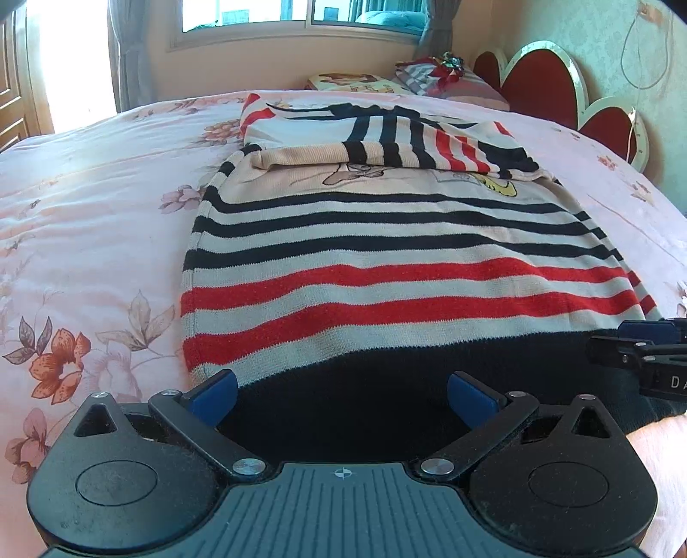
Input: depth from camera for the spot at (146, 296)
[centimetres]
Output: 18.9cm
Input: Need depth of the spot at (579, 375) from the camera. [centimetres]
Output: 17.1cm
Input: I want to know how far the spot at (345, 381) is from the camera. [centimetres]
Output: 15.6cm
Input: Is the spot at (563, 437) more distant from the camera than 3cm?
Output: yes
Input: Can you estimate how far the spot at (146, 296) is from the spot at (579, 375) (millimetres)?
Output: 300mm
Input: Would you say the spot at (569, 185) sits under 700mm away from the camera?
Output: yes
